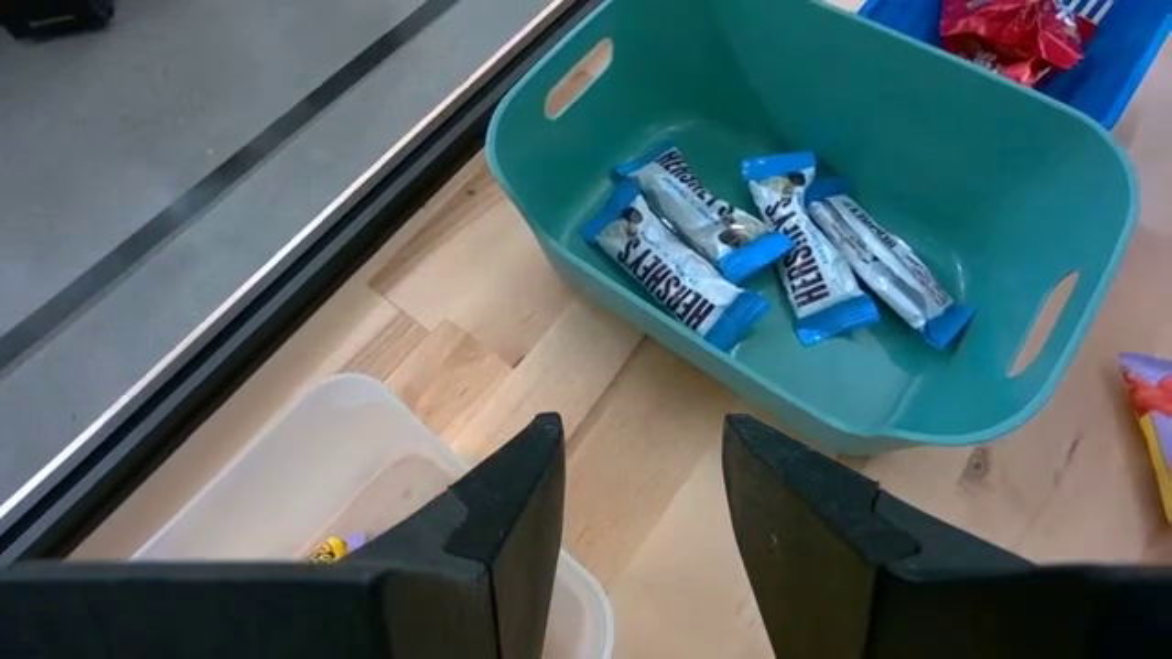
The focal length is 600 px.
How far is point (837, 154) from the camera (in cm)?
27.5
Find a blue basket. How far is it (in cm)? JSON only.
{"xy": [1096, 85], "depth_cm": 27.4}
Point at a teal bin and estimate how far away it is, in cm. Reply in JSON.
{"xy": [991, 174], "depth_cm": 23.6}
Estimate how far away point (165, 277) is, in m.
1.295
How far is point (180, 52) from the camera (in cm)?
159.3
